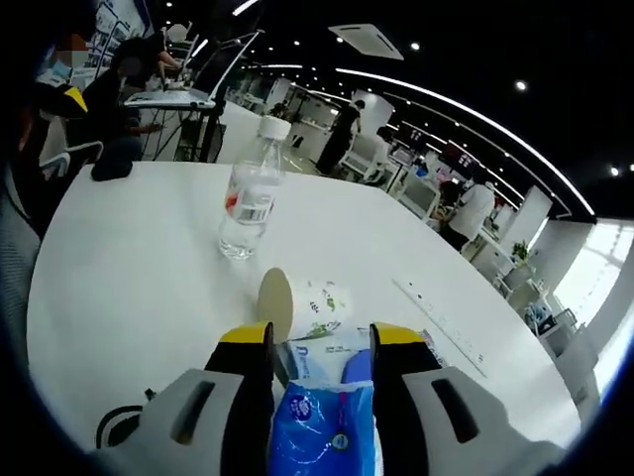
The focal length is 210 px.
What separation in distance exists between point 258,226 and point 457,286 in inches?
21.46

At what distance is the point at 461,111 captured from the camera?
3392mm

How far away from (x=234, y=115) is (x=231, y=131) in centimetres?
15.0

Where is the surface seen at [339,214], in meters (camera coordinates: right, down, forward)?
(0.046, -0.048, 0.525)

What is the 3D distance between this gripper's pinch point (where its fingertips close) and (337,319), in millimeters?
67

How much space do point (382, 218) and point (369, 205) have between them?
73 millimetres

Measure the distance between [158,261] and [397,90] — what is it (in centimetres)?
613.5

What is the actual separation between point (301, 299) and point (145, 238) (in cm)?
21.9

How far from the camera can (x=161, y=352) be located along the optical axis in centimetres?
11.8

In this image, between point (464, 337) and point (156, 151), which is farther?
point (156, 151)

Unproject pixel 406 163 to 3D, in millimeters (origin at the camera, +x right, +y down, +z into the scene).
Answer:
(1456, -1200, 3221)

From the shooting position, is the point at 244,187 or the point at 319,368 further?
the point at 244,187

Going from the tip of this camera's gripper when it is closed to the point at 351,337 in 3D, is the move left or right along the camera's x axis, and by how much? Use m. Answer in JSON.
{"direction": "right", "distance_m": 0.022}

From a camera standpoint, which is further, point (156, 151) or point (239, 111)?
point (239, 111)

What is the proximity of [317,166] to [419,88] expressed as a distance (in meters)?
2.867

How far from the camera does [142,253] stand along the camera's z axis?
182 millimetres

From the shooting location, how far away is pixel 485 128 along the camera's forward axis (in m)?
3.215

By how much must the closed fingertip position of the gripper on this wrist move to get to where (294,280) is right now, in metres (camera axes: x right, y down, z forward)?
(-0.034, -0.016, 0.046)

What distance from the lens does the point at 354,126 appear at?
10.752 ft

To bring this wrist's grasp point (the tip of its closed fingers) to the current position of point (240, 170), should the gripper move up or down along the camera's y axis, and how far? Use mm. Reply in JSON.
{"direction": "up", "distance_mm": 121}

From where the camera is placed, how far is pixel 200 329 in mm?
158

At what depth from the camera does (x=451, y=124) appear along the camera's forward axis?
4361 mm

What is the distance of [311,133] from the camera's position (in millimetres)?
4712

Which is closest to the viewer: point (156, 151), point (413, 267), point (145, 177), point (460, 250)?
point (145, 177)

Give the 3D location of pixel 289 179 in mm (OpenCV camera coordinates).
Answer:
(-89, -153, 580)

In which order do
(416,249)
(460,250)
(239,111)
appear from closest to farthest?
(416,249)
(239,111)
(460,250)

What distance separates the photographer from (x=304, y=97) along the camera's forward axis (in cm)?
500.6
